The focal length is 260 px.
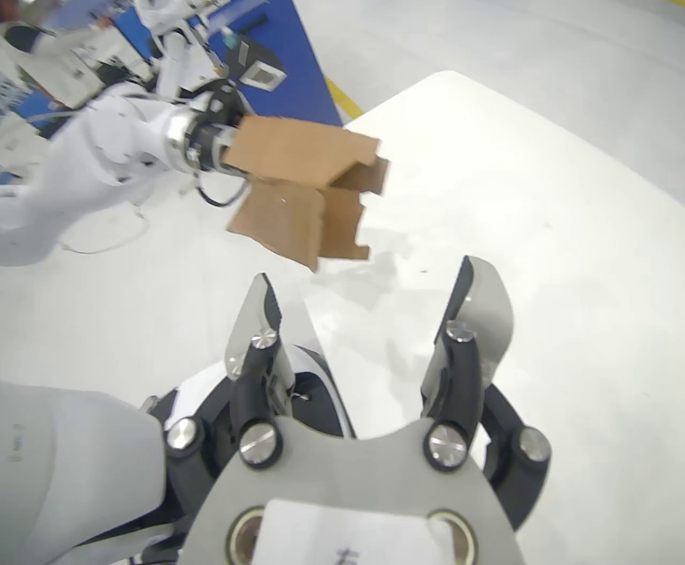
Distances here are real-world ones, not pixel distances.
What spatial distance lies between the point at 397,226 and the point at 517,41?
228.7 cm

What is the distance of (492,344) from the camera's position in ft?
0.271

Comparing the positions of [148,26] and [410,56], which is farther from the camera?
[410,56]

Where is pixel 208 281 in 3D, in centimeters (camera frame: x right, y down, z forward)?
(-80.3, 6.1, 137.1)

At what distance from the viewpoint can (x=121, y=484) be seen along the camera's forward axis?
0.912 ft

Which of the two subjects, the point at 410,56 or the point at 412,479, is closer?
the point at 412,479

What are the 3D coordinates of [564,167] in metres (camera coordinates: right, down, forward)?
(0.369, -0.183, 0.447)

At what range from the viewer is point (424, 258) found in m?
0.444

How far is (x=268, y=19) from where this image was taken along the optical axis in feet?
3.325

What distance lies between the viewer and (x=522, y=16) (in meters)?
1.896

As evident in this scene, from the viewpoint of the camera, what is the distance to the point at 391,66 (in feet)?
6.850

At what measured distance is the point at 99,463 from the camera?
263mm

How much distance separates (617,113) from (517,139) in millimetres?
1397

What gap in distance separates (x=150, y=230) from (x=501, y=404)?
232.8cm

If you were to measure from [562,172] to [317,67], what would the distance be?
1278mm

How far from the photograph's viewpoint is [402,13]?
248.8cm

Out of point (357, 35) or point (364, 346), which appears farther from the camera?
point (357, 35)
